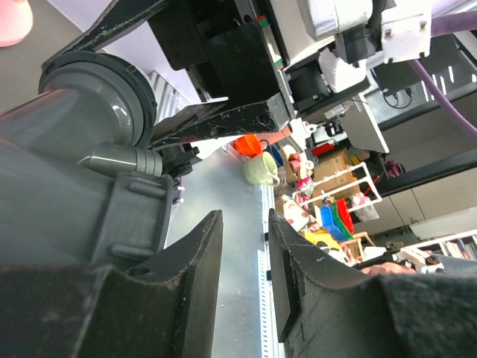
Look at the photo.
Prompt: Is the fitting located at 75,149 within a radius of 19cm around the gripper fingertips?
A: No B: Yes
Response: B

